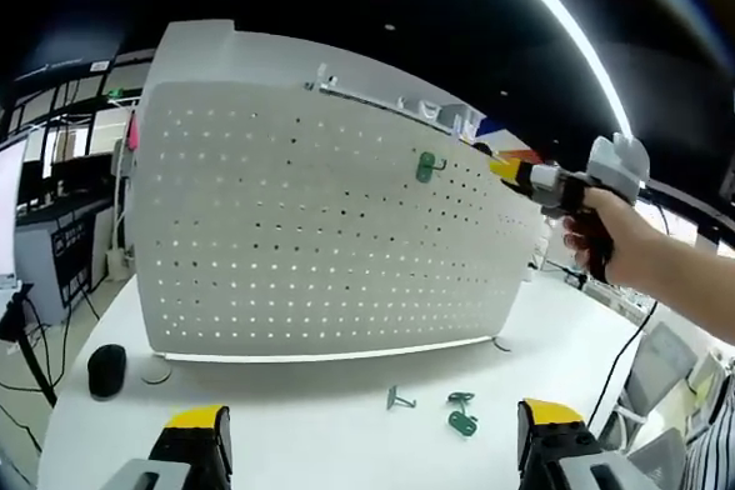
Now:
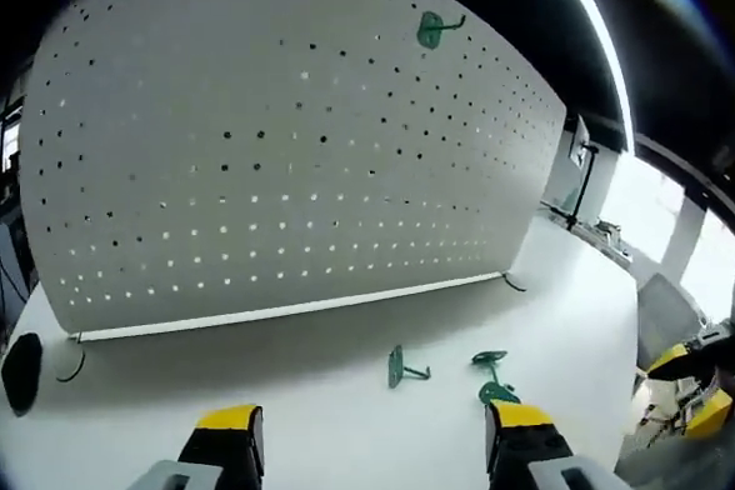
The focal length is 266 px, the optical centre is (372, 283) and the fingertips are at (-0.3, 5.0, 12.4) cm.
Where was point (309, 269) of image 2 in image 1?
[325, 332]
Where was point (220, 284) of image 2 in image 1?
[266, 336]
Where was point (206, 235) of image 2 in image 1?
[260, 305]
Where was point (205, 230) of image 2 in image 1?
[260, 302]
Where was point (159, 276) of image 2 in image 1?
[224, 326]
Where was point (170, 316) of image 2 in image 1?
[230, 352]
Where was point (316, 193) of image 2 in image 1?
[332, 285]
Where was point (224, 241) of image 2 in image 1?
[270, 310]
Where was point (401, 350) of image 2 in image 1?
[396, 388]
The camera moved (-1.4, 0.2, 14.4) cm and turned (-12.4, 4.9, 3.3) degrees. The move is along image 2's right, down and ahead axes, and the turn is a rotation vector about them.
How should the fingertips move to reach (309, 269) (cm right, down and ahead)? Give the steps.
Same point in image 1: (325, 332)
Lens distortion: too large to triangulate
Estimated depth ≈ 25.8 cm
Right of the camera ≈ -6.3 cm
Down from the camera ≈ -1.4 cm
From the fingertips = (right, down, depth) − fingertips = (-6.3, -1.4, 25.8) − (-0.3, 5.0, 12.4) = (-6.0, -6.4, 13.4) cm
Would closing now pinch that exact spot? no
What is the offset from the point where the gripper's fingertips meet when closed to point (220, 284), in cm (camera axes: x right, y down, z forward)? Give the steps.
Same point in image 1: (266, 336)
Lens distortion: too large to triangulate
Estimated depth ≈ 21.4 cm
Right of the camera ≈ -13.9 cm
Down from the camera ≈ 0.1 cm
From the fingertips = (right, down, depth) − fingertips = (-13.9, 0.1, 21.4) − (-0.3, 5.0, 12.4) = (-13.6, -4.9, 9.0) cm
Would closing now pinch that exact spot? no
